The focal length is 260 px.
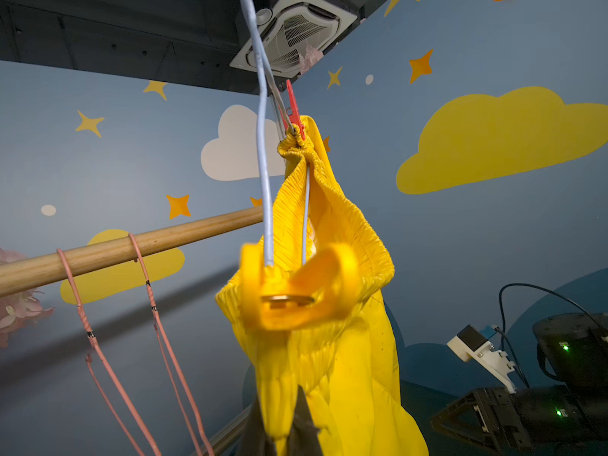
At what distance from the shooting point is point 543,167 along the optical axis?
531mm

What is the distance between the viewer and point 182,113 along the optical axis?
2.024 ft

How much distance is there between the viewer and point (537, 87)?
1.701 ft

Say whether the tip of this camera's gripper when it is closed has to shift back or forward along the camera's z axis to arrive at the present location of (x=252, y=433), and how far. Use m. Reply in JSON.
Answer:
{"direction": "back", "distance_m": 0.025}

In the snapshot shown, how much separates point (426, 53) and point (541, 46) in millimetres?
183

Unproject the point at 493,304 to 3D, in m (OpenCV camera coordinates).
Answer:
(0.424, 0.166, 0.620)

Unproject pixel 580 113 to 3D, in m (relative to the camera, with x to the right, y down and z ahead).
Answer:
(0.452, -0.176, 0.495)

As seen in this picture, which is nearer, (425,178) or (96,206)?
(96,206)

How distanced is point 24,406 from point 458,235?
915mm

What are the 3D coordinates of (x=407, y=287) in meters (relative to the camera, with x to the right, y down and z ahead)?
(0.282, 0.157, 0.734)

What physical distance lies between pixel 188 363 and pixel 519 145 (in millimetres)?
821

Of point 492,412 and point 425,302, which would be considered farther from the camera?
point 425,302

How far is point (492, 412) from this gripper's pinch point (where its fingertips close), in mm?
379

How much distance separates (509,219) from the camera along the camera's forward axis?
22.63 inches

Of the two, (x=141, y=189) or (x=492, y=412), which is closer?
(x=492, y=412)

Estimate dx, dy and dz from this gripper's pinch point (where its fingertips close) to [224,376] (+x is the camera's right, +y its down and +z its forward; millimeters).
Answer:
(-204, 315, 549)

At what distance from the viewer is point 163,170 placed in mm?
571

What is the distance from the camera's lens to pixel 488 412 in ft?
1.081

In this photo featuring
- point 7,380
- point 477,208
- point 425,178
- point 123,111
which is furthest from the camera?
point 425,178

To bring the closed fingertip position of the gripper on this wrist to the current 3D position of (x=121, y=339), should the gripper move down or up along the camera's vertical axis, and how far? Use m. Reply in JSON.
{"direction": "down", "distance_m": 0.161}

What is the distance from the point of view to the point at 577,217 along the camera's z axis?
51.7 centimetres

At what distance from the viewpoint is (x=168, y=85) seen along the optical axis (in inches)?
23.54

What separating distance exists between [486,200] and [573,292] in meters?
0.214

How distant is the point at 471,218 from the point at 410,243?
0.141 m

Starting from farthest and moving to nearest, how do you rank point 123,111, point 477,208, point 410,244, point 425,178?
point 410,244 → point 425,178 → point 477,208 → point 123,111

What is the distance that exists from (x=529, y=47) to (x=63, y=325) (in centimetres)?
95.7

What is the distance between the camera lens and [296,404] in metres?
0.073
